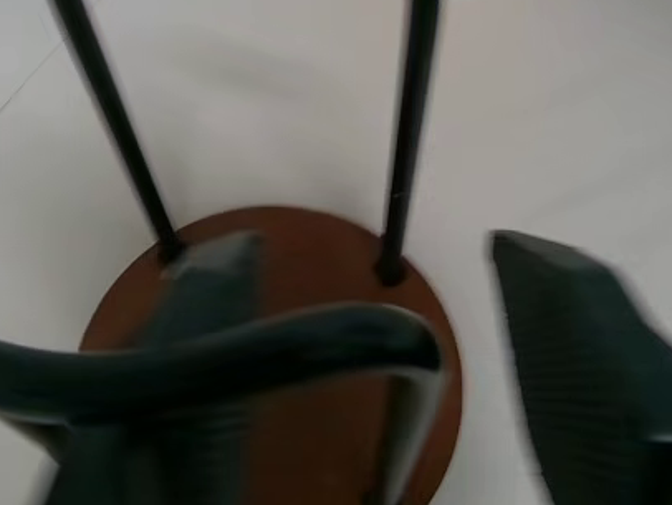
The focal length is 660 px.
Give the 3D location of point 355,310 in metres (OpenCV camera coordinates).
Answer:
(0.002, 0.005, 0.063)

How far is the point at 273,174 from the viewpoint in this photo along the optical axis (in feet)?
0.702

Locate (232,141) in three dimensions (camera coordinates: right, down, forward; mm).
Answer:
(-36, -38, 221)

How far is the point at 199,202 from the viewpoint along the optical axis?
208 mm

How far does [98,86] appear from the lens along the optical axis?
0.419ft

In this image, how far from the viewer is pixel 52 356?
0.200ft

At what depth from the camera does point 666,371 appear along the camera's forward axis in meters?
0.069

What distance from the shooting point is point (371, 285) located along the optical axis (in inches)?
7.43

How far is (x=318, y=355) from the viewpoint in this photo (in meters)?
0.062

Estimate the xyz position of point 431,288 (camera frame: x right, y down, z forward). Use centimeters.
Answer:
(2.7, 1.0, 18.8)

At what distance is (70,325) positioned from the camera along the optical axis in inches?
7.51

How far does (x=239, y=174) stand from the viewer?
8.42 inches
